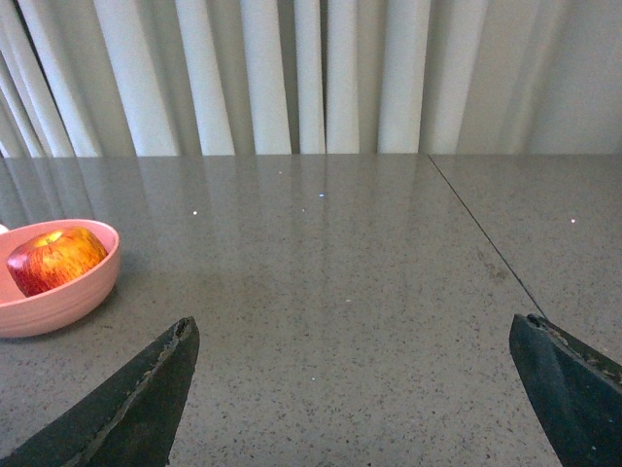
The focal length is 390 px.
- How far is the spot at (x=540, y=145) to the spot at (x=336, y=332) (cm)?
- 64.1 centimetres
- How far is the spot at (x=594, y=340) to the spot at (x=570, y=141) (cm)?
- 55.0 centimetres
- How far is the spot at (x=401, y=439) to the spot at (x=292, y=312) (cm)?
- 13.9 centimetres
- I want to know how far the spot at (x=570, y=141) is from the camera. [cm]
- 71.7 centimetres
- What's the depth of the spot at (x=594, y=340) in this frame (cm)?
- 30.8 centimetres
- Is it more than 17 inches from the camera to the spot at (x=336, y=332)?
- no
